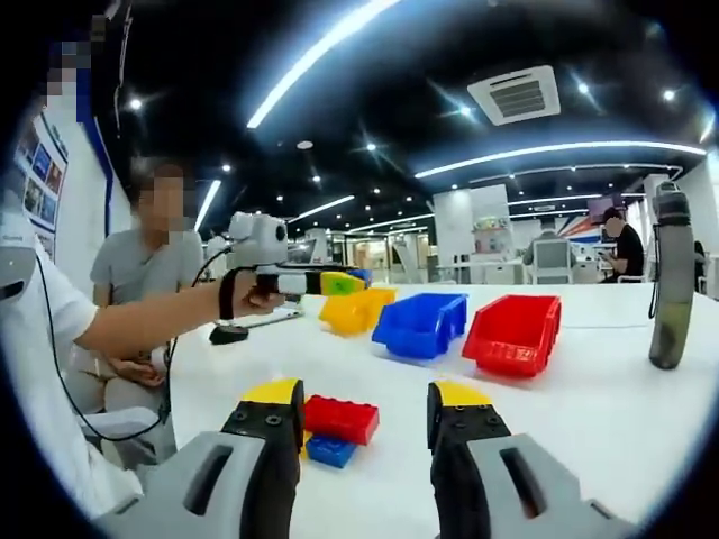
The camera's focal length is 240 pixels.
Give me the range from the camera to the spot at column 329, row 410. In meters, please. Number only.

0.17

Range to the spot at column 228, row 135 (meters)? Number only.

2.40

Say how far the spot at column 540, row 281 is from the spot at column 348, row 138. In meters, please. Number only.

3.08

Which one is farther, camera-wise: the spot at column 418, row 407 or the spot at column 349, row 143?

spot at column 349, row 143

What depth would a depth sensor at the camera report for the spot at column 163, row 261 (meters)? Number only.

0.59

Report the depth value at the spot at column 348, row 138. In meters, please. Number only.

3.00

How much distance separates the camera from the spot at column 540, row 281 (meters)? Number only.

2.03

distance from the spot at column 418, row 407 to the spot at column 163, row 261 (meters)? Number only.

0.85

